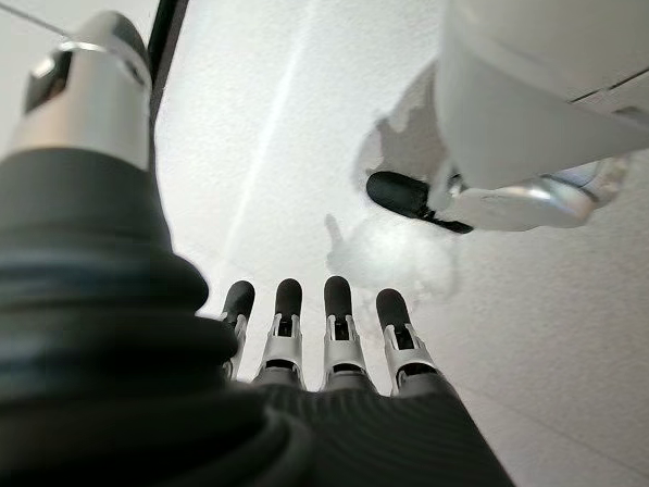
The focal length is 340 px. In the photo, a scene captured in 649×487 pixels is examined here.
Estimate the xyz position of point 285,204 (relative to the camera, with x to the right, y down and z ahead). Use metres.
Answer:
(-0.072, -0.070, 0.618)

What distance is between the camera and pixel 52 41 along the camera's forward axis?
0.443m

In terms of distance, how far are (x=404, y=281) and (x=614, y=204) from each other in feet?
1.056

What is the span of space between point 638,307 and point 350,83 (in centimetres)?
56.1

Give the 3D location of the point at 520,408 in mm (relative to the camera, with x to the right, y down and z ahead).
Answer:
(315, 266, 611)

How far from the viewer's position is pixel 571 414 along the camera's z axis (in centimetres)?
60.1

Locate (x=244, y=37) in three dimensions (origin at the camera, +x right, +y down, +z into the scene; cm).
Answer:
(-14.6, -37.2, 59.8)

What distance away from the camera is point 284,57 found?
58.9cm

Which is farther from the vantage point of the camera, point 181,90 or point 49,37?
point 181,90

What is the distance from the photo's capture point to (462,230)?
0.576 metres

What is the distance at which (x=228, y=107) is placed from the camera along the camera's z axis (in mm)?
617

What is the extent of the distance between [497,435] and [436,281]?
0.886 ft

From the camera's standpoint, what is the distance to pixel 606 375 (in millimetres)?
586

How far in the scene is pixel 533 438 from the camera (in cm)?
61.4

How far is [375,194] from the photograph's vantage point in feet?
1.891

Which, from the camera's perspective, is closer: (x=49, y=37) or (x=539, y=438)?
(x=49, y=37)

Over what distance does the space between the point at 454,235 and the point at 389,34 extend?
347 millimetres

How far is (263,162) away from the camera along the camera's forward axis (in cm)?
61.7

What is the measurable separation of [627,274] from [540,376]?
0.203 metres

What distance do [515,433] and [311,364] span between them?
1.140 ft
